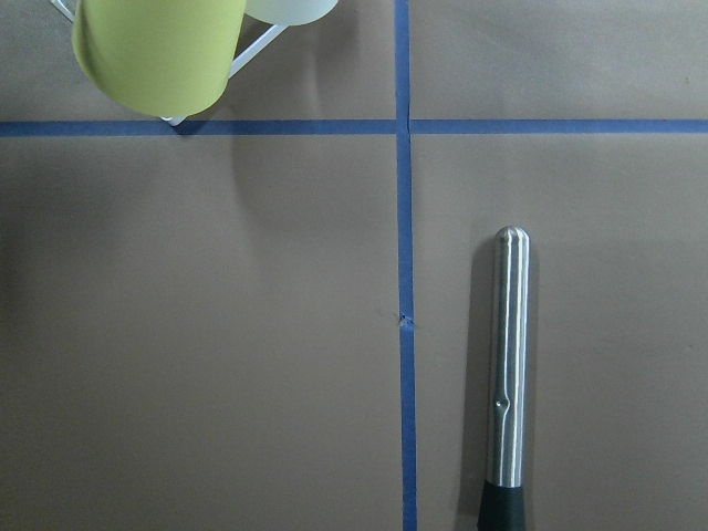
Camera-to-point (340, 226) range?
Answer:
35.0 centimetres
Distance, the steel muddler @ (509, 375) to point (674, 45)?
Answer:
26.0 centimetres
